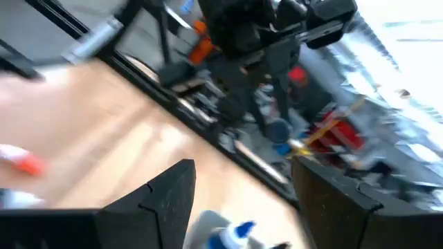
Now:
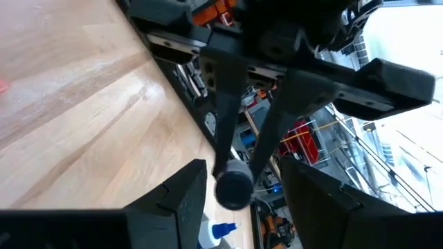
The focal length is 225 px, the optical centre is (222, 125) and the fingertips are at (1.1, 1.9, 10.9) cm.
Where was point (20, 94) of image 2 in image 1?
[58, 165]
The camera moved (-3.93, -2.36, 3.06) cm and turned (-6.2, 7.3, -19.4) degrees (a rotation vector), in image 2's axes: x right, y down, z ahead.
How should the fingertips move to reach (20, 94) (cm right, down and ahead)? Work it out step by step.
In image 1: (58, 165)
Lens distortion: small
Corrected for the turn = (58, 165) rotated by (6.2, -7.3, 19.4) degrees = (9, 76)
Parallax in y = 76 − 94 = -18 px
Pixels from centre = 76 − 125 = -49 px
Depth = (focal length × move down − pixels from centre × move ahead) ÷ parallax = (225 × (-2.36) − (-49) × 3.06) ÷ (-18) = (-531 − (-149.94)) ÷ (-18) = -381.06 ÷ (-18) = 21.2 cm
Right of the camera ≈ -19.3 cm
Down from the camera ≈ -3.0 cm
From the fingertips = (right, down, depth) − fingertips = (-19.3, -3.0, 21.2) − (1.1, 1.9, 10.9) = (-20.4, -4.9, 10.3) cm
Between the fingers? no
